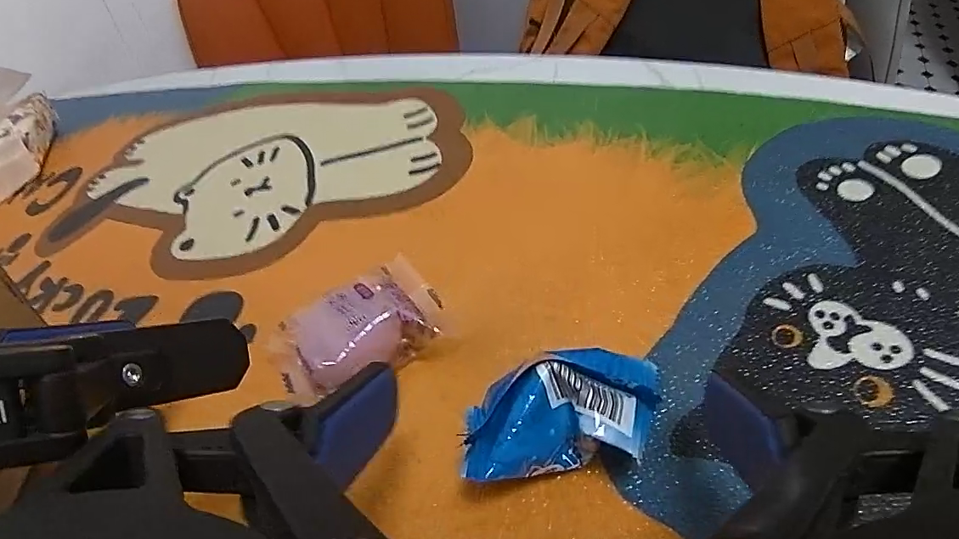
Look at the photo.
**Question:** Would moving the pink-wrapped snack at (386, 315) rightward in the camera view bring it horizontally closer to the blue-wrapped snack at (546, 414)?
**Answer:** yes

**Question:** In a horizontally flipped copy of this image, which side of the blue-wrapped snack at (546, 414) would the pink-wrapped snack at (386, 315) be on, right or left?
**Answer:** right

